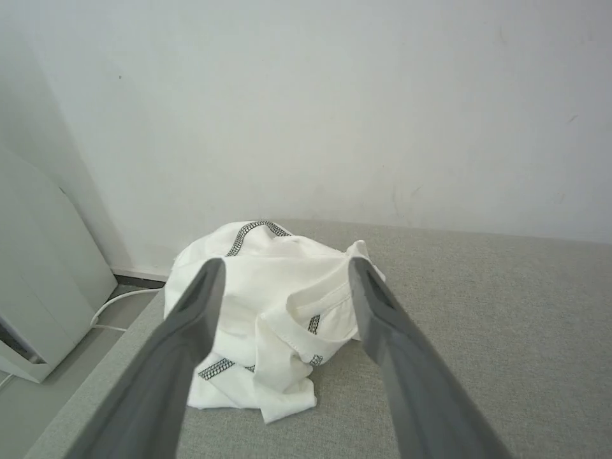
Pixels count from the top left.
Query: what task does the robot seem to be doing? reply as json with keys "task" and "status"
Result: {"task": "probably picking up or handling the crumpled cloth item", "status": "gripper open, item still resting on the surface"}
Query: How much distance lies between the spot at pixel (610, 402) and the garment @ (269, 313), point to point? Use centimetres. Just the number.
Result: 25.9
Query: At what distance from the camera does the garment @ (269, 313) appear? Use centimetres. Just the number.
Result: 21.6
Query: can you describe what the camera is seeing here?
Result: a crumpled white piece of fabric with dark patterned trim is lying on a grey, cloth-like surface against a plain pale wall. two dark, blurry gripper fingers reach in from the bottom of the view. off to the left there's a white object and a white cable.
